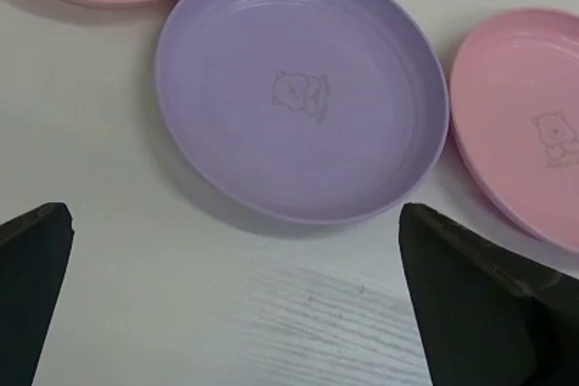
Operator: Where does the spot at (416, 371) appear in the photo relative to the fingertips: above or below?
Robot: below
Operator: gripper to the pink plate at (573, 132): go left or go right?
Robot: right
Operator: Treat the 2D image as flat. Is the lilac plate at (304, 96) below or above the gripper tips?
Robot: above
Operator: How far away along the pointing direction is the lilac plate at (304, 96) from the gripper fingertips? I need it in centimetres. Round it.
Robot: approx. 19cm
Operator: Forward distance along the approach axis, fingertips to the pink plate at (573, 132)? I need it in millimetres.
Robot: approx. 194mm
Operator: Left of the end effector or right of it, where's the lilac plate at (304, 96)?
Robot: right
